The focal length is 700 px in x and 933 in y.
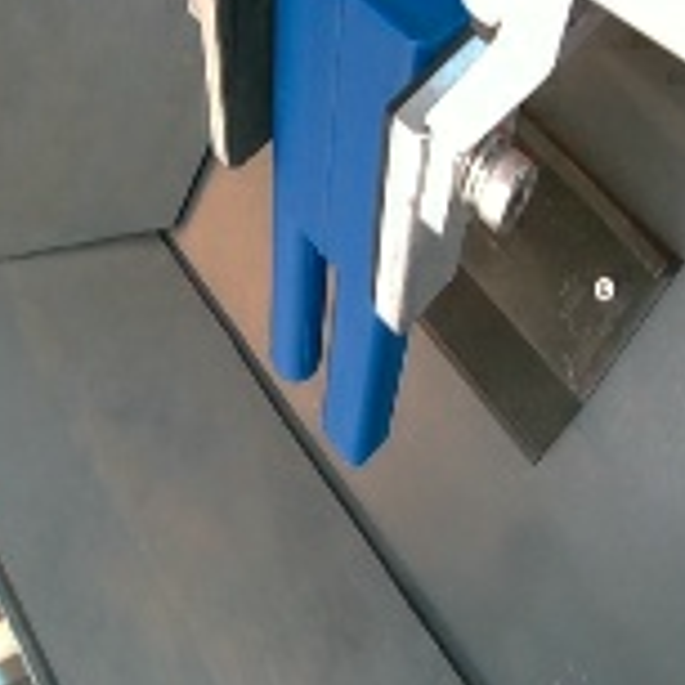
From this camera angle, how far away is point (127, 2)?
1.560ft

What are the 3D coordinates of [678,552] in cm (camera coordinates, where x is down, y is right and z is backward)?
(8.5, 18.0, -38.7)

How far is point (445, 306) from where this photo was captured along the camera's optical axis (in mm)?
417

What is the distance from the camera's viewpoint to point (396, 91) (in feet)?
0.385

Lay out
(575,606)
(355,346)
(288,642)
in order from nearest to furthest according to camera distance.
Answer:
(355,346), (575,606), (288,642)

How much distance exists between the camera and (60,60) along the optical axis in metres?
0.488

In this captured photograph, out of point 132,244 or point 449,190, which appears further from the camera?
point 132,244

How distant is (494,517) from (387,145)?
13.60 inches

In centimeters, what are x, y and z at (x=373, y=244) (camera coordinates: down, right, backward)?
(-1.5, 0.6, -13.8)

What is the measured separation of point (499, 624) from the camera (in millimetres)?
441

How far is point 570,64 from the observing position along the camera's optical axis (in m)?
0.398

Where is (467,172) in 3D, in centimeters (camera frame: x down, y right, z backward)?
(-1.9, 1.9, -10.7)

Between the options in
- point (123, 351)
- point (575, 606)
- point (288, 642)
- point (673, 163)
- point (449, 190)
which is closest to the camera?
point (449, 190)

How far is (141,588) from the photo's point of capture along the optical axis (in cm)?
45.7

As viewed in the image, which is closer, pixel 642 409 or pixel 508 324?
pixel 642 409

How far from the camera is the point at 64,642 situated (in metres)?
0.444

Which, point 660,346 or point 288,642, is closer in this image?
point 660,346

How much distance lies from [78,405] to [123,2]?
219mm

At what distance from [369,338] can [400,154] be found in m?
0.049

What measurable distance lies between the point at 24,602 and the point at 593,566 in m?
0.359

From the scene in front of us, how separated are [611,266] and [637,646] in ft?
0.526

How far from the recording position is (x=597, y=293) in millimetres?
387

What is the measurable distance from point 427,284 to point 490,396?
27.6cm
